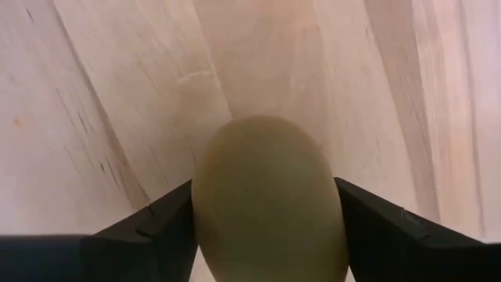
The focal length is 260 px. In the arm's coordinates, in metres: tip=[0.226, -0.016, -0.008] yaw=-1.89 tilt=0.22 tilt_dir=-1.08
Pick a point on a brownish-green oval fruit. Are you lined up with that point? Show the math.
Brownish-green oval fruit: pixel (266, 195)
Going straight down, the gripper lands at: (272, 186)
Error right in the image ≈ -0.011 m
Error up in the image ≈ 0.010 m (measured parallel to the ground, though from here the point appears below the landing spot)
Image right, in the arm's axes = (cos(yaw), sin(yaw)) = (cos(-1.89), sin(-1.89)) = (-0.314, -0.949)
Image up, in the arm's axes = (-sin(yaw), cos(yaw)) = (0.949, -0.314)
Move = error right × image right + error up × image up = -0.011 × (-0.314, -0.949) + 0.010 × (0.949, -0.314) = (0.013, 0.007) m
New position = tip + move = (0.226, -0.016) + (0.013, 0.007) = (0.239, -0.009) m
Length of the move = √(0.013² + 0.007²) = 0.015 m
Lined up (within 0.02 m)? 0.015 < 0.02, so yes
